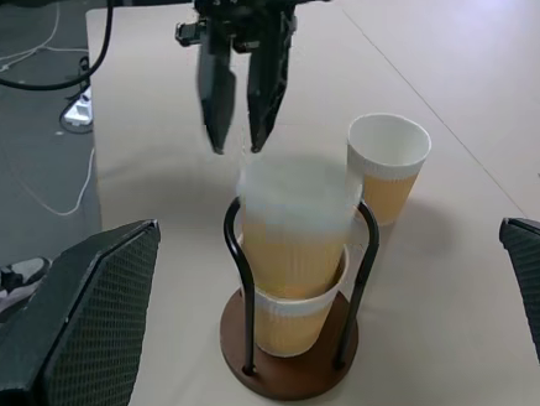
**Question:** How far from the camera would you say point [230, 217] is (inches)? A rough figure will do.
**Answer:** 11 inches.

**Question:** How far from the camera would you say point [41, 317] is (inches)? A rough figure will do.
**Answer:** 3 inches.

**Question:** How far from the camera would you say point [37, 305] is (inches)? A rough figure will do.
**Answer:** 3 inches.

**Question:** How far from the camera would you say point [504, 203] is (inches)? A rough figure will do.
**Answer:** 19 inches.

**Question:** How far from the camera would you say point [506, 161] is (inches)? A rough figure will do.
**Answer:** 21 inches.

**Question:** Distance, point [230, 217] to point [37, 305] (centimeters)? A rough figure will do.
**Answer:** About 20 centimeters apart.

